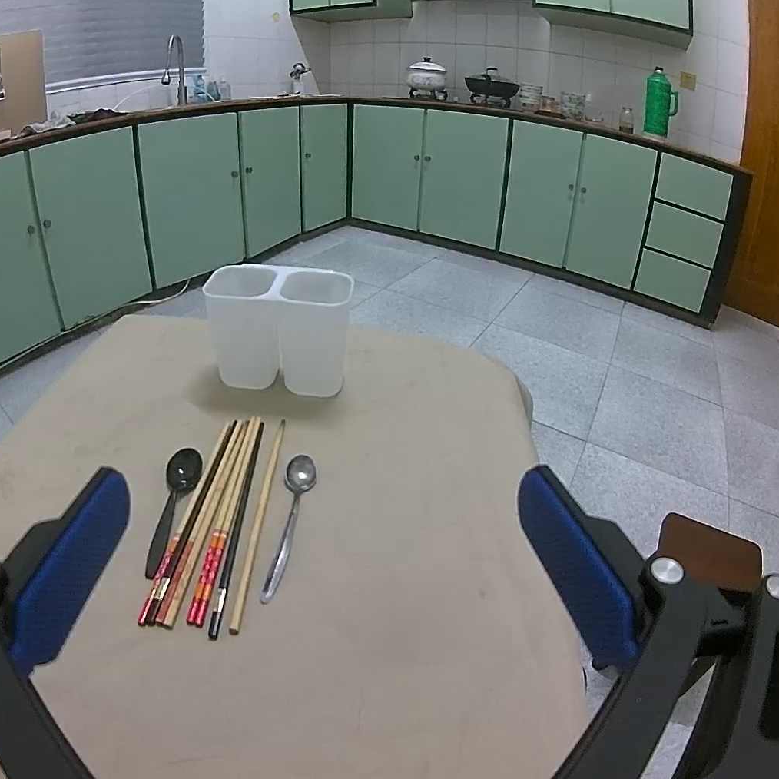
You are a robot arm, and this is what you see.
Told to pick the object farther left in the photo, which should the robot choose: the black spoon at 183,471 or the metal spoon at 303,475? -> the black spoon
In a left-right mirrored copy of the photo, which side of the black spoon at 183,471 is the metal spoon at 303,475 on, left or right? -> left
